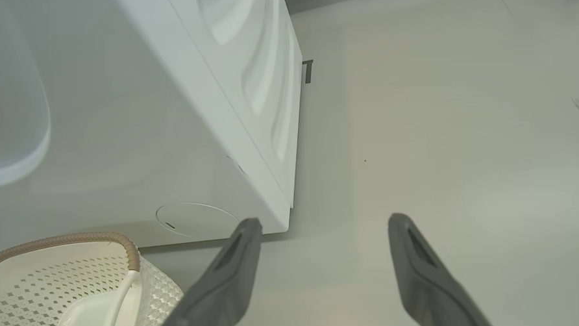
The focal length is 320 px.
Question: Depth estimate for the washing machine at column 125, row 82, please. [cm]
Answer: 25.6

Question: Along the viewing direction, how far away is pixel column 444, row 174? [cm]
Answer: 44.8

Question: Camera-to-pixel column 270, row 48 range? [cm]
Answer: 48.2

Question: Is pixel column 274, row 100 or pixel column 213, row 53 the nearer one?
Answer: pixel column 213, row 53

